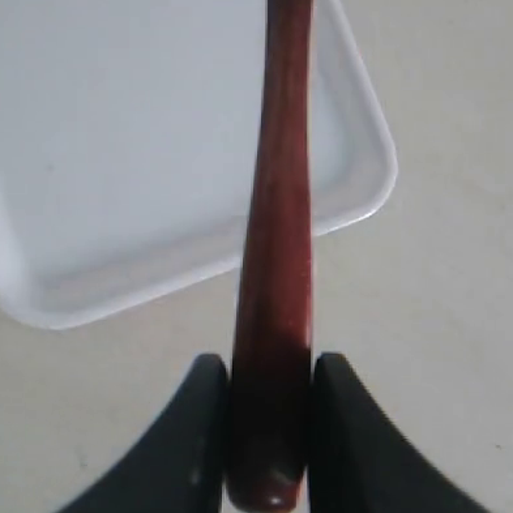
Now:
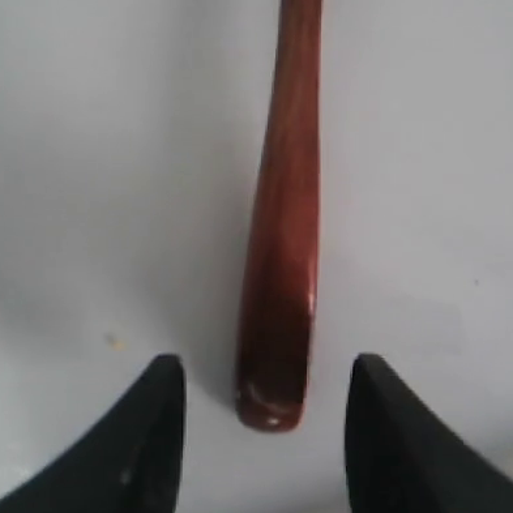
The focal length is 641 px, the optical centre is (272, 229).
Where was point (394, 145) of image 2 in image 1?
[183, 71]
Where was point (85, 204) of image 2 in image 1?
[33, 92]
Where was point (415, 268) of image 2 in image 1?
[198, 127]
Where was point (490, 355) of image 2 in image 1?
[236, 169]
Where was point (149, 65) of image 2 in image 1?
[64, 29]
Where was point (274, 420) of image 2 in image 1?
moved
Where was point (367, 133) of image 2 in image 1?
[170, 65]
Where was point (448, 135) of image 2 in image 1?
[207, 68]
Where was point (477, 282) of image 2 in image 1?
[227, 135]
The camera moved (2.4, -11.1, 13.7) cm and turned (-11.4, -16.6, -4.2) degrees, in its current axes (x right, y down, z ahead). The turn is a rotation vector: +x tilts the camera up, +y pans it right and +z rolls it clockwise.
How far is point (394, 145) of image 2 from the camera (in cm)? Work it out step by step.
In image 1: (183, 71)
Lens distortion: small
Corrected for the turn = (183, 71) rotated by (11.4, 16.6, 4.2) degrees = (389, -75)
Disparity in y = -75 - 145 = -220 px
Pixels from centre = -75 - 229 = -304 px
Depth = (focal length * move down - pixels from centre * move ahead) / disparity = (641 * (-11.1) - (-304) * 13.7) / (-220) = (-7115.1 - (-4164.8)) / (-220) = -2950.3 / (-220) = 13.4 cm
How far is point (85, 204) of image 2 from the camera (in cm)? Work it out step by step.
In image 1: (33, 92)
Lens distortion: small
Corrected for the turn = (33, 92) rotated by (11.4, 16.6, 4.2) degrees = (236, -48)
Disparity in y = -48 - 204 = -252 px
Pixels from centre = -48 - 229 = -277 px
Depth = (focal length * move down - pixels from centre * move ahead) / disparity = (641 * (-11.1) - (-277) * 13.7) / (-252) = (-7115.1 - (-3794.9)) / (-252) = -3320.2 / (-252) = 13.2 cm
